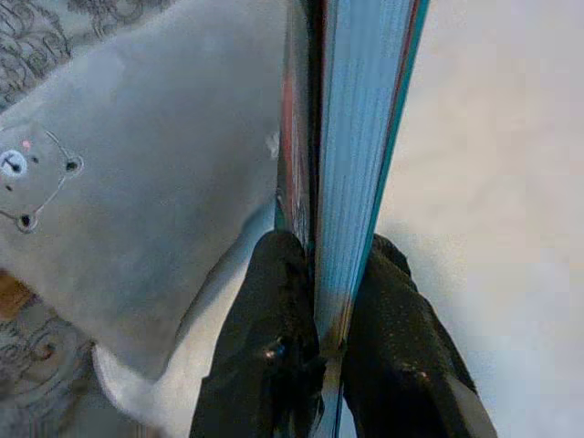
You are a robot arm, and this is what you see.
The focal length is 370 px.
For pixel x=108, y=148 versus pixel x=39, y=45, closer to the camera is pixel x=108, y=148.
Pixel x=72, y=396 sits 37 centimetres from the camera.
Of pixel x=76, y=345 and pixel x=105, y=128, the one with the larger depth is pixel x=76, y=345.
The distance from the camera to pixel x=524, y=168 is 32 centimetres.
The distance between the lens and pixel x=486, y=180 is 32 centimetres.
